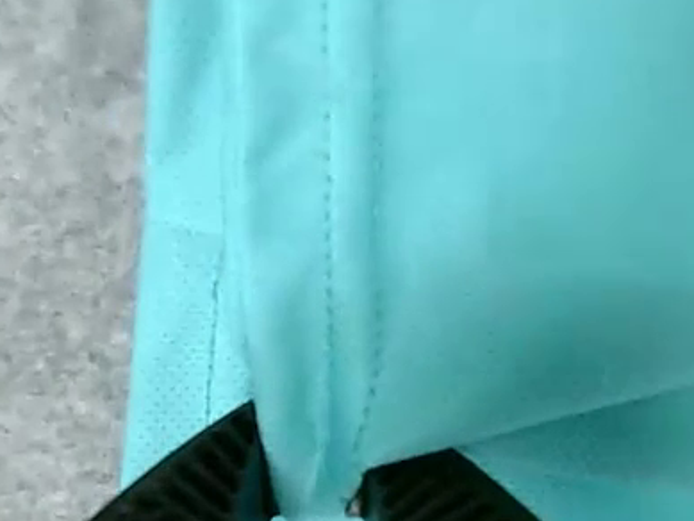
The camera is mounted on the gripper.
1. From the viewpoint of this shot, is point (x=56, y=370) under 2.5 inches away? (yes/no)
No
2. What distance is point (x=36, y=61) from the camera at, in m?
0.124 meters
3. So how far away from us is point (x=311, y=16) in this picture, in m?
0.109 meters
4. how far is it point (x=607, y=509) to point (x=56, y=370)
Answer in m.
0.095 meters
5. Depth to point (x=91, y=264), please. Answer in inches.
5.2 inches
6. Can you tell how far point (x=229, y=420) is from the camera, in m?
0.117 meters
